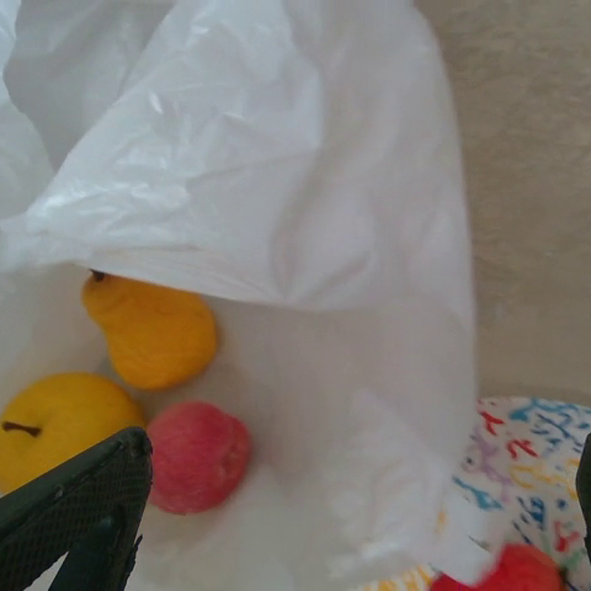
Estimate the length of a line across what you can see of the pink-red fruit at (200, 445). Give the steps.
Physical size ≈ 5.8 cm
Opposite edges: (198, 402), (204, 511)
Size in the image = √((204 - 198)² + (511 - 402)²) = 109 px
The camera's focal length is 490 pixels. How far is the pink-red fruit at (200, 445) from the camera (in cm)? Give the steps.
Distance = focal length × physical size / size in the image = 490 × 5.8 / 109 = 26.1 cm
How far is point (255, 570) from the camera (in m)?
0.264
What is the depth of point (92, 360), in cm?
35.8
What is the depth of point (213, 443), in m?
0.258
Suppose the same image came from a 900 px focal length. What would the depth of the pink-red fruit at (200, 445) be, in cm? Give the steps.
Distance = focal length × physical size / size in the image = 900 × 5.8 / 109 = 47.9 cm
